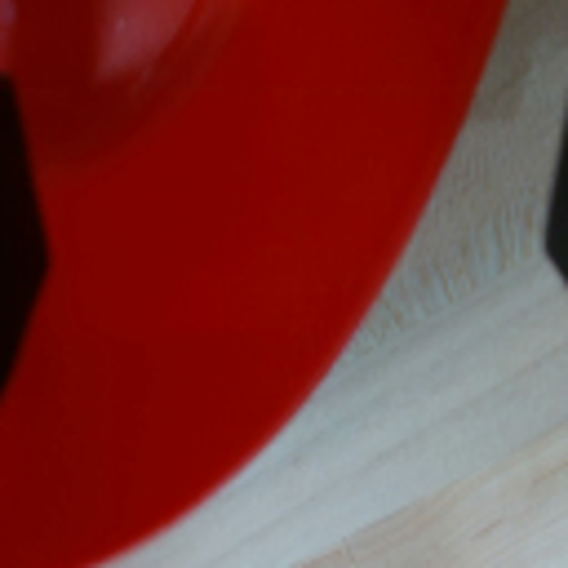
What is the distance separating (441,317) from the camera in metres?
0.10

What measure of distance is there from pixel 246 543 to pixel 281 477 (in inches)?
0.73

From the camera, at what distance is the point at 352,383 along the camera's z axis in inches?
4.25

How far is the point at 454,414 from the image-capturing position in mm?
113

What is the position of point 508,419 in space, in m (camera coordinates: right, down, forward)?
(0.046, 0.021, 0.114)

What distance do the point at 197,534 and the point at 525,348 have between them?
0.08m

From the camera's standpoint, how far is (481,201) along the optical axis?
91 mm

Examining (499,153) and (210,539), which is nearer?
(499,153)

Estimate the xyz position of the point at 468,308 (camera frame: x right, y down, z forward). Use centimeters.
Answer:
(3.4, 0.4, 10.1)

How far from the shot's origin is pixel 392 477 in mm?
120

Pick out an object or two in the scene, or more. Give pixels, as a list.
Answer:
- red bowl (201, 268)

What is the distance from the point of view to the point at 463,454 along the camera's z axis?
118 millimetres

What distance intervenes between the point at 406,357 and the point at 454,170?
3.0 cm

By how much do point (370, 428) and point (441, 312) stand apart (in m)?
0.03

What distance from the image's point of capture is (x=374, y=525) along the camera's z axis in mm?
127

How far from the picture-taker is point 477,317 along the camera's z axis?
0.334 feet

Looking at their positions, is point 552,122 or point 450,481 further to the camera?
point 450,481
